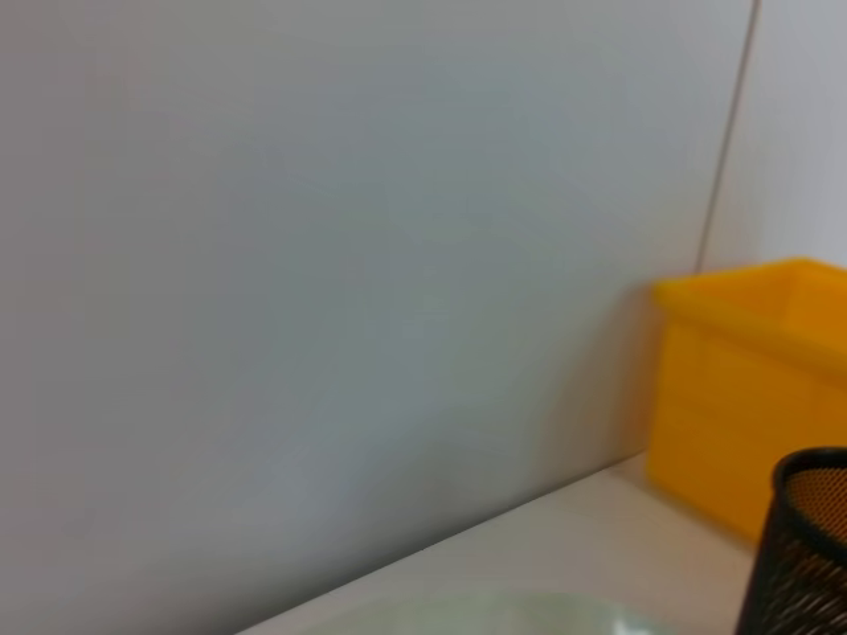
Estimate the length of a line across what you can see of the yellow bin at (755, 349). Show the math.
True span: about 15.4 cm
Edge pixels: (747, 269), (747, 536)
Span in the image = 536 - 269 = 267 px
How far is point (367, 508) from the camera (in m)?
0.369
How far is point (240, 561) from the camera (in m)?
0.330
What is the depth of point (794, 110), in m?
0.497
